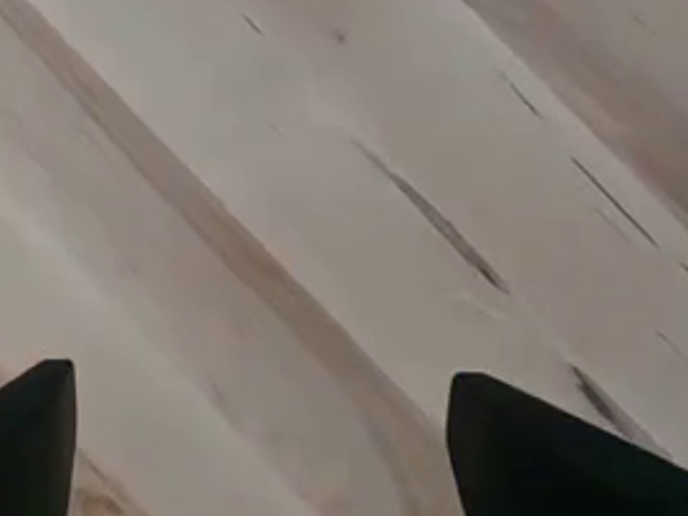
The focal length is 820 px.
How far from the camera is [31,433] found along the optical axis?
7.8cm

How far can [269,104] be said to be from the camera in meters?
0.238

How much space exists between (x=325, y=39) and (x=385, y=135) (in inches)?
1.28

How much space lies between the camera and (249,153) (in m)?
0.238

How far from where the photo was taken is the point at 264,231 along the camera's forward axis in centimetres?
24.0

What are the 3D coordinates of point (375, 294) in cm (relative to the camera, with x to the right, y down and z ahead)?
(0.8, 1.1, 24.3)

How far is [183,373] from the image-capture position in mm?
242

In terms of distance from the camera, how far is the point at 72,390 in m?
0.098

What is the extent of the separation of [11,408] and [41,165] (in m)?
0.168

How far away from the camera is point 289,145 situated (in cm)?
23.9

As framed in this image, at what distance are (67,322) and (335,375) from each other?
8.2 centimetres

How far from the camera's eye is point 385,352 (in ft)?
0.799

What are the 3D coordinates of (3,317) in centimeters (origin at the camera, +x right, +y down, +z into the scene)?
(-10.4, 1.8, 23.8)

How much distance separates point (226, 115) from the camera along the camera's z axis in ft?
0.779

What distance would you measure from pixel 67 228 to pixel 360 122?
0.302 feet

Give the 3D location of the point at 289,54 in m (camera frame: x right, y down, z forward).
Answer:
(-0.016, -0.058, 0.237)

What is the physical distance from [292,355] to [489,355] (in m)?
0.056

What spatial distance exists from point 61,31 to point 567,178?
0.151 metres
